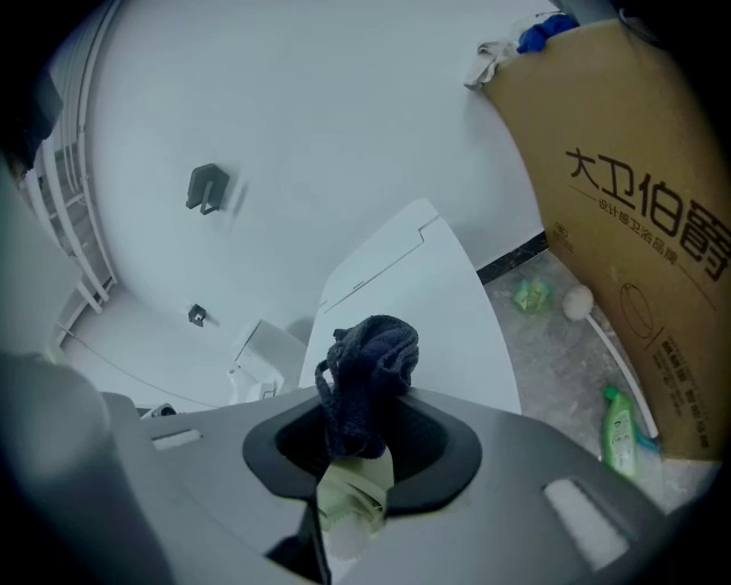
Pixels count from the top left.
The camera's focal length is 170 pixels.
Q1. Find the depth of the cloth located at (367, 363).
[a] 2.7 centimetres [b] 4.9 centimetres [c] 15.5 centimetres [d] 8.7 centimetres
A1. [d] 8.7 centimetres

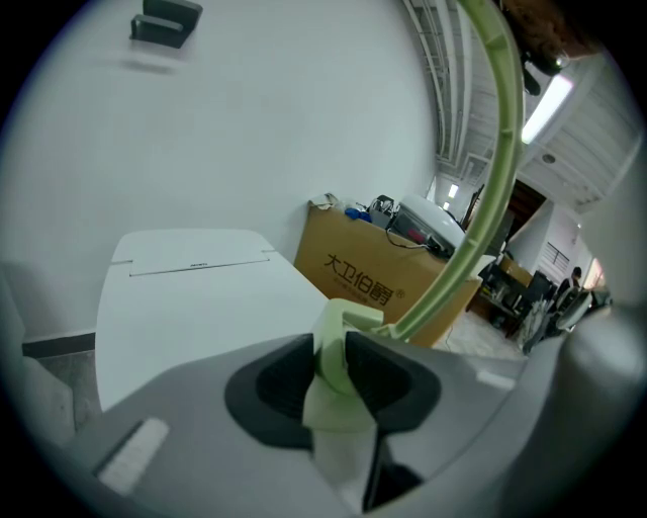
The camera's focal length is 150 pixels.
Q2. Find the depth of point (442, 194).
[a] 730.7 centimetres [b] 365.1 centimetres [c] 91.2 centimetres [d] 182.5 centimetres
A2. [b] 365.1 centimetres

